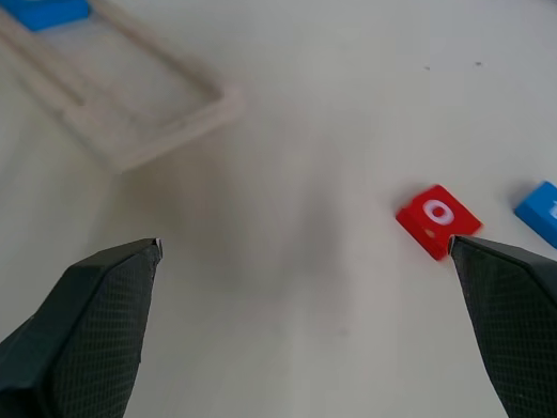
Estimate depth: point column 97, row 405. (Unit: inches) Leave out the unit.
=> 2.6
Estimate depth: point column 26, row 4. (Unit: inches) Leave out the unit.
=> 9.3
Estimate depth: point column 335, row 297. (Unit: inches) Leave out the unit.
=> 6.8
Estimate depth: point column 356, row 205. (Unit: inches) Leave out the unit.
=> 8.0
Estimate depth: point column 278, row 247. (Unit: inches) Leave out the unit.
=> 7.2
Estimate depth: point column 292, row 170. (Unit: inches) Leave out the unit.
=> 8.3
